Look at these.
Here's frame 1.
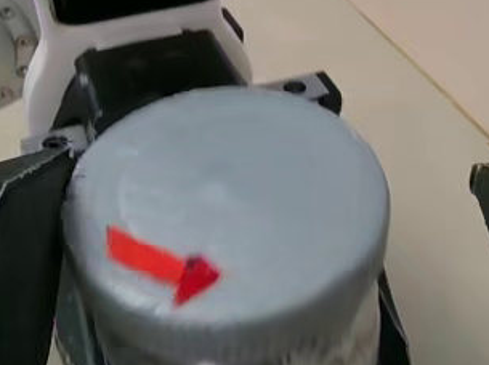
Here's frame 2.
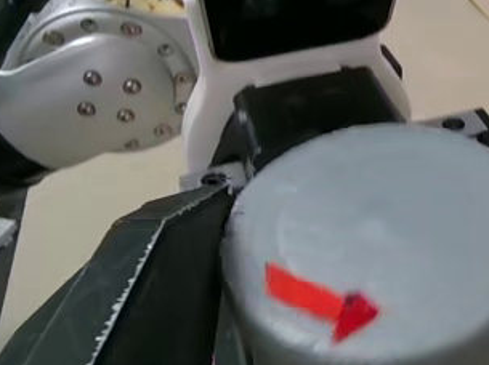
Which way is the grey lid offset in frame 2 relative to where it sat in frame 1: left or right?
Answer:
right
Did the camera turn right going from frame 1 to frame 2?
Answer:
no
